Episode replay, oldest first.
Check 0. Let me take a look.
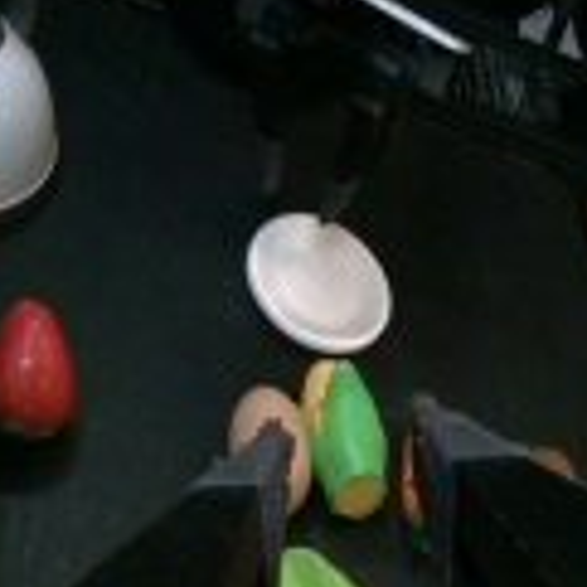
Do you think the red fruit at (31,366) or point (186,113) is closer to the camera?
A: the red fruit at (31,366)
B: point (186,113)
A
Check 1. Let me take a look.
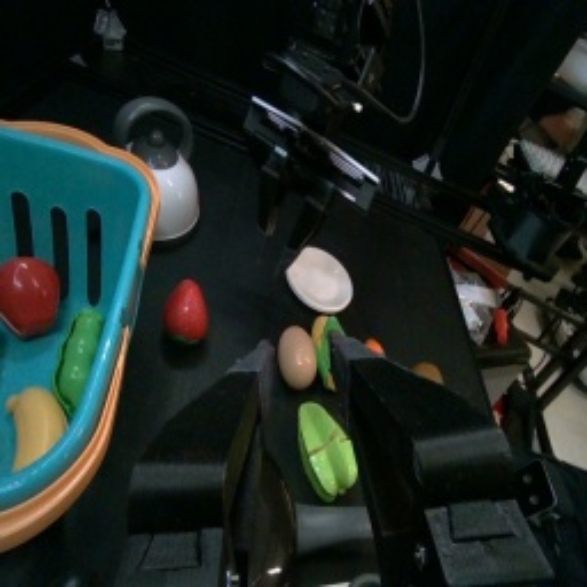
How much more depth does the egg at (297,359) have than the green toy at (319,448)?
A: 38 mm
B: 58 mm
B
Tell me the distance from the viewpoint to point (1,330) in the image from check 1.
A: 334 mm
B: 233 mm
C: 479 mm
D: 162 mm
A
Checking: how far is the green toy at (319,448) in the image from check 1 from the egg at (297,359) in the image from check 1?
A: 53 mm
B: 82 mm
B
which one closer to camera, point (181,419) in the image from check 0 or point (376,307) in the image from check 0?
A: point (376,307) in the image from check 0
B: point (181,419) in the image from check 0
B
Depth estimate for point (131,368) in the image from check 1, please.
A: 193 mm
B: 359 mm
B
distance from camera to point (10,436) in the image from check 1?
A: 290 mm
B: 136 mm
A
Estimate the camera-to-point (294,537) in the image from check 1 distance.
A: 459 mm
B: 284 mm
B
